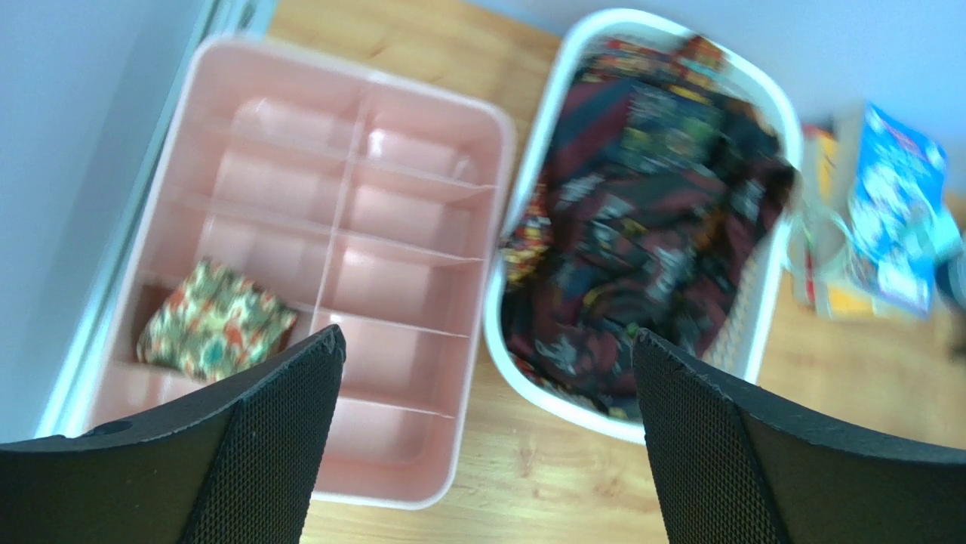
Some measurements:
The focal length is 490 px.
How far left or right should I steer the arm to line up with the pink divided tray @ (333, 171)?
Answer:
Left: 13.5 cm
Does the TCP fall short of the pink divided tray after 10 cm along its heading?
Answer:
Yes
